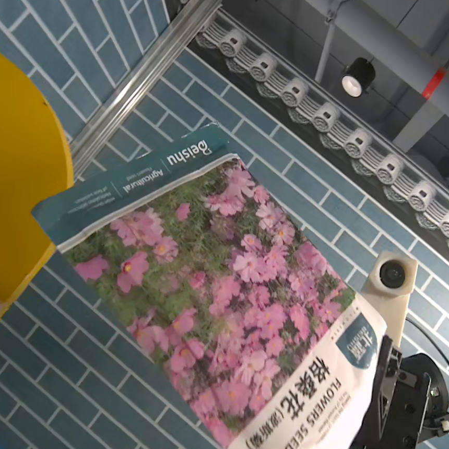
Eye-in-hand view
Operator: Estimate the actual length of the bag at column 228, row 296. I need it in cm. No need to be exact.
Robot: 16 centimetres
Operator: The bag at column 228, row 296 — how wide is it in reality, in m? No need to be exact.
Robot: 0.09 metres
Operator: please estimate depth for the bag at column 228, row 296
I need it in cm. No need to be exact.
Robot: 16 centimetres
